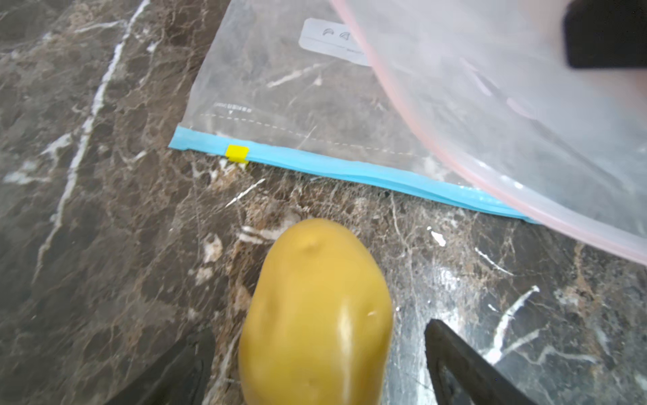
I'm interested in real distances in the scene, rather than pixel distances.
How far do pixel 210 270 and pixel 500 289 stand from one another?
0.18m

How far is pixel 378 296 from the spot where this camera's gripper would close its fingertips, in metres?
0.03

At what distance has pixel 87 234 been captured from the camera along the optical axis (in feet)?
0.45

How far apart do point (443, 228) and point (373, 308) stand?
87 mm

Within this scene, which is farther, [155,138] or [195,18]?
[195,18]

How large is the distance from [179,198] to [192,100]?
72mm

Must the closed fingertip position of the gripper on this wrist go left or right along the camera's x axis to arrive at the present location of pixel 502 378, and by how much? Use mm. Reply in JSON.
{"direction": "right", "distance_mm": 52}

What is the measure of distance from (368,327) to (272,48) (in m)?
0.20

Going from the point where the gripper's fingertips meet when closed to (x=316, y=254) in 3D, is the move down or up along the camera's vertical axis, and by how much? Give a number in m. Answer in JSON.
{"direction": "up", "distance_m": 0.028}

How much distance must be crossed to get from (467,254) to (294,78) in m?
0.18

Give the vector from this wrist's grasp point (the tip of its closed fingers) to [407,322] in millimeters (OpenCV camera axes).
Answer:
(52, 17, 40)

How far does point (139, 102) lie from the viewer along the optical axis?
170 mm

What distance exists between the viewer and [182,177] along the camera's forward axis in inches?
6.05

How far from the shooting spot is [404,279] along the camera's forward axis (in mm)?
143

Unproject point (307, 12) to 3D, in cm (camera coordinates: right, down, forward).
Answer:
(-1.2, -15.9, 20.5)

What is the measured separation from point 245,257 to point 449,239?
0.440 feet

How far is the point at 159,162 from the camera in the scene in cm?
15.6

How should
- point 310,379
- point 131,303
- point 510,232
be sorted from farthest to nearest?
point 510,232, point 131,303, point 310,379

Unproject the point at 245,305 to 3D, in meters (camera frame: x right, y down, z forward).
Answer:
(-0.044, 0.057, 0.132)

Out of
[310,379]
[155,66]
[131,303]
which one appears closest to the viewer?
[310,379]

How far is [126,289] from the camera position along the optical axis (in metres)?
0.13

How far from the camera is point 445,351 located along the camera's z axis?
0.264 feet

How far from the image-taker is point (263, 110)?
170mm

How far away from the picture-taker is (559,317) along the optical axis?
142 mm

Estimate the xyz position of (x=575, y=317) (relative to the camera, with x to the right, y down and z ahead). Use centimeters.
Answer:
(16.1, 6.8, 14.3)

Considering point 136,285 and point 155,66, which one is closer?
point 136,285

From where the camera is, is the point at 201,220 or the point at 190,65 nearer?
the point at 201,220
